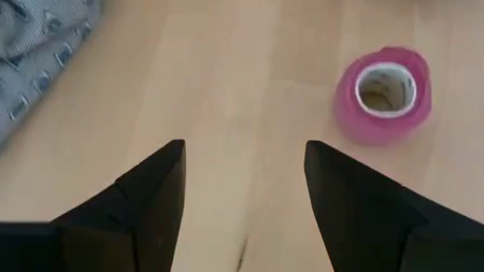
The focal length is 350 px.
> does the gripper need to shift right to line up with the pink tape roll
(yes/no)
yes
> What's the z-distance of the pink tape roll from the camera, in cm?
18.8 cm
